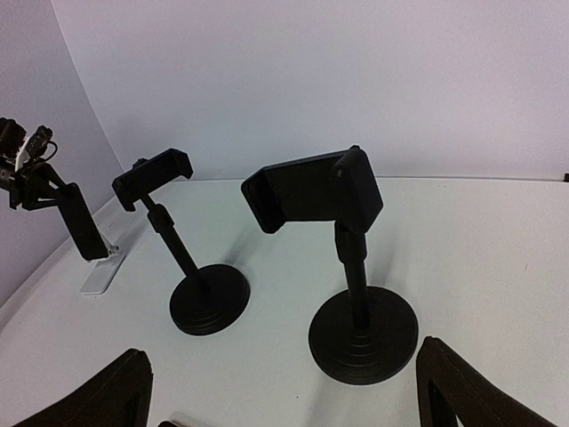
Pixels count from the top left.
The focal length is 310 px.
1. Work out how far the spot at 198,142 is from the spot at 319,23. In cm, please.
39.2
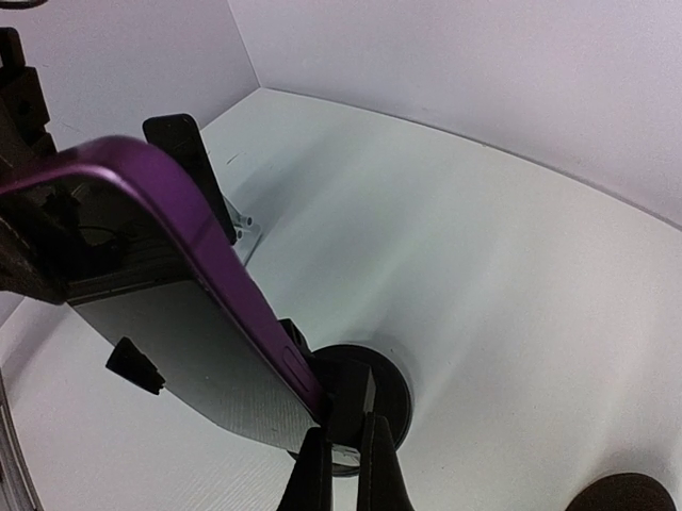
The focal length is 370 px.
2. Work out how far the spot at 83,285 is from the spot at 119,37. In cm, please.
60.7
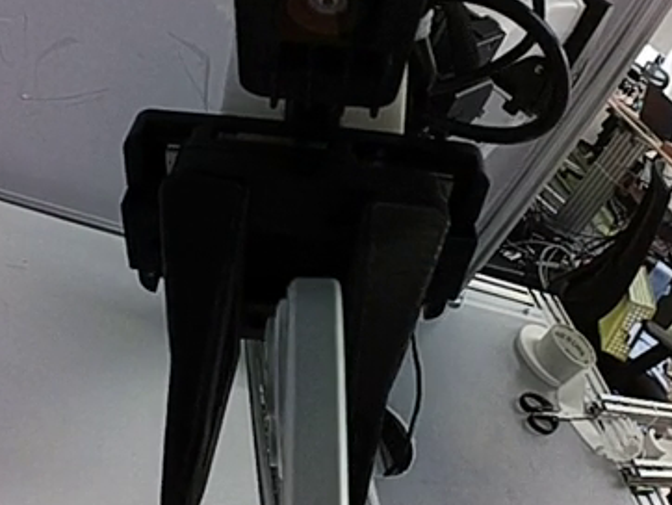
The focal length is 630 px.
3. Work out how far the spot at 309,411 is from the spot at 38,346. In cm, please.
51.9
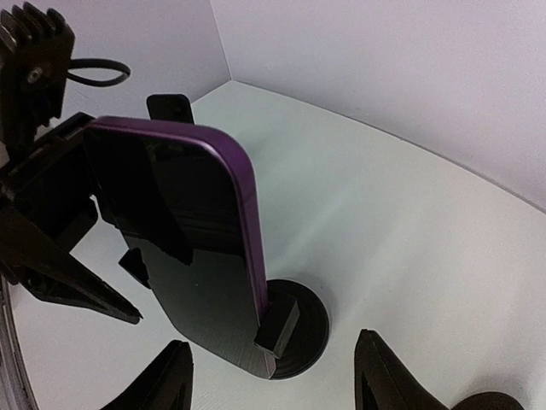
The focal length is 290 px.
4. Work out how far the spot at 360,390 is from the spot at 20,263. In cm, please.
14.5
